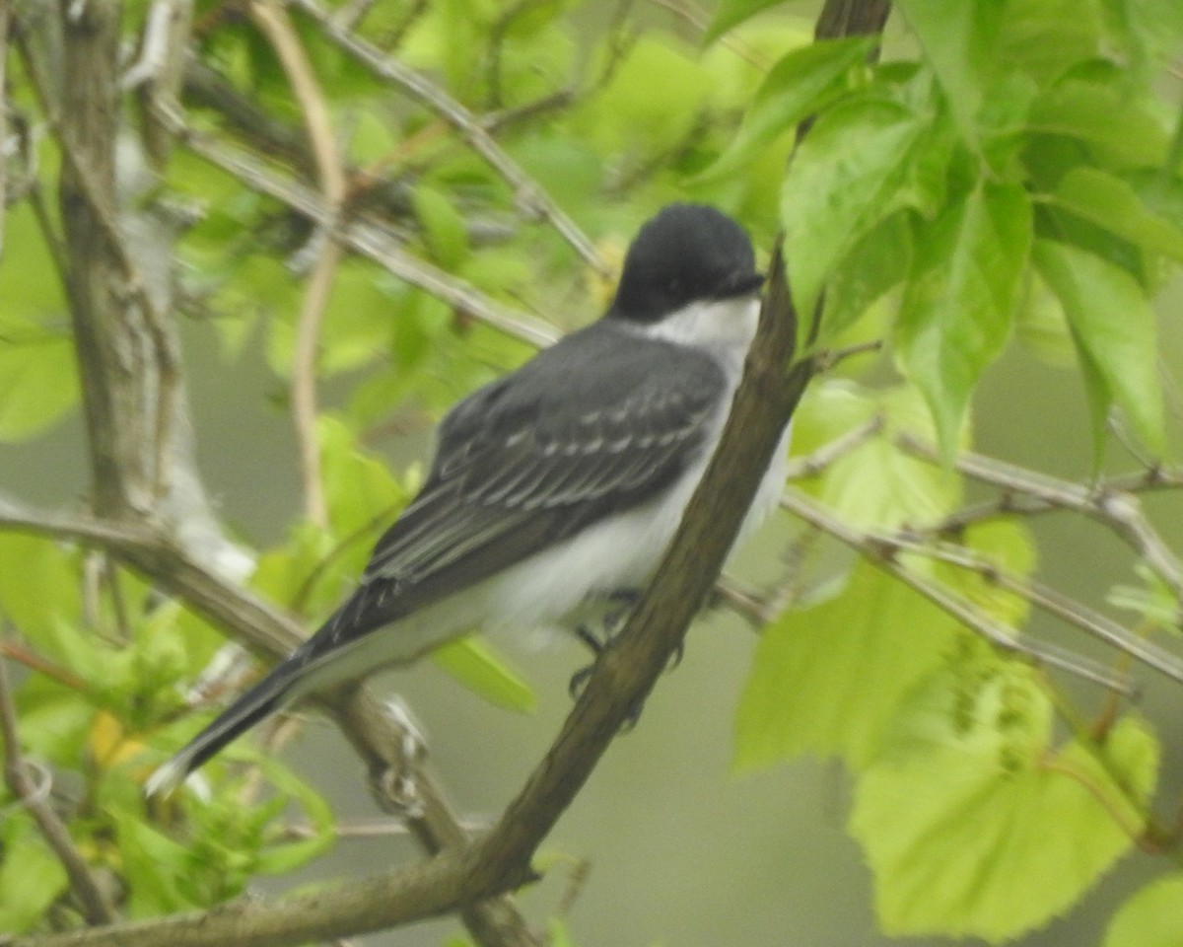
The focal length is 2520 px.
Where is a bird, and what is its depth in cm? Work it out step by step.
Pixel: (548, 478)
Opposite edges: (150, 791), (761, 274)
Size in the image = √((761 - 150)² + (791 - 274)²) = 800 px
Real size ≈ 17.8 cm
Distance = focal length · real size / size in the image = 2520 · 17.8 / 800 = 56.1 cm
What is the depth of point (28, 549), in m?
0.465
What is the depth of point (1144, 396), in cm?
35.0
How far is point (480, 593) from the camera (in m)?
0.553
